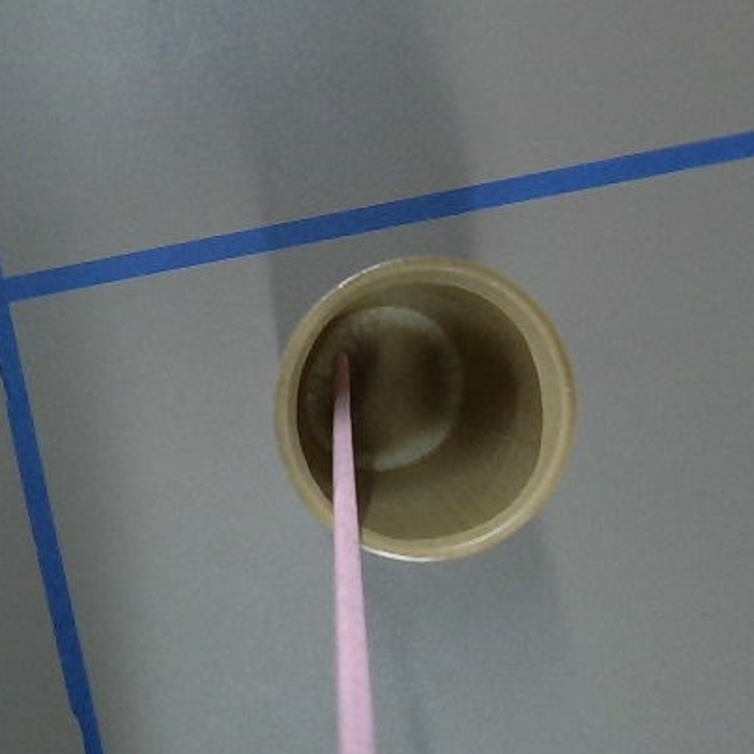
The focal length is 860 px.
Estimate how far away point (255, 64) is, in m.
0.346
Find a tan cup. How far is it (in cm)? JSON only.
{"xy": [463, 375], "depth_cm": 34.4}
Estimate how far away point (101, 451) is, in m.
0.360
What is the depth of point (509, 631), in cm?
36.3
